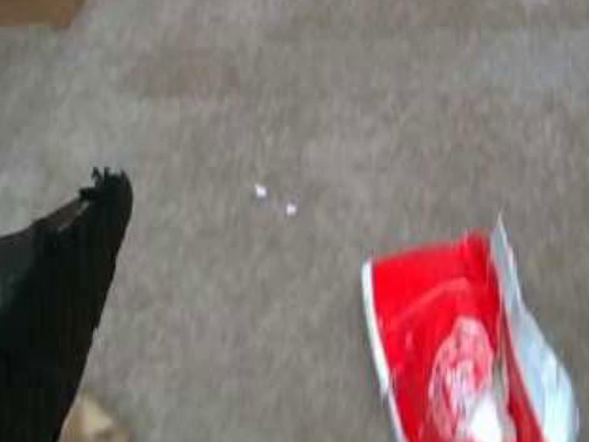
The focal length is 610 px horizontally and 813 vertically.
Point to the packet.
(467,401)

